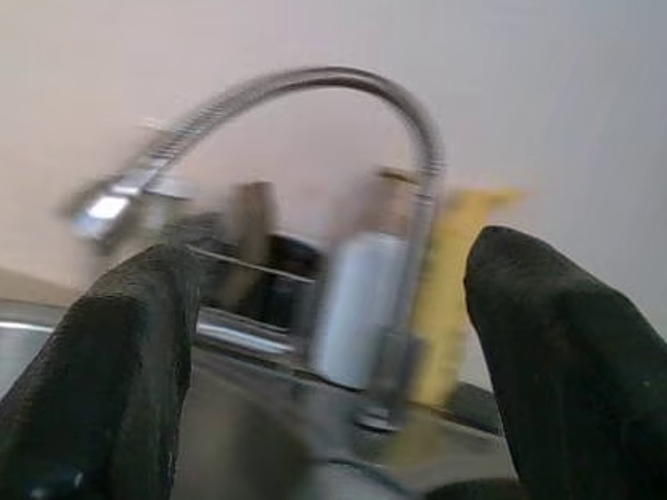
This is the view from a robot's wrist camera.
Tell me how much more distant point <299, 413> is than point <626, 315>. Roughly is fine.
Answer: About 43cm
Is point <392, 196> nearer to the camera than point <177, 388>, or the other way round?
Answer: Point <177, 388>
Point <230, 235> vs point <597, 380>, which is nearer the lens?
Answer: Point <597, 380>
Point <32, 391> is how far from the camera? Roughly is fine.
Answer: About 6cm
How far apart are point <597, 380> and point <392, 196> in real space, point to point? Roughly is fine.
Answer: About 51cm
Could you tell me how far apart point <626, 315> and point <230, 235> really are? Roughly is fine.
Answer: About 53cm
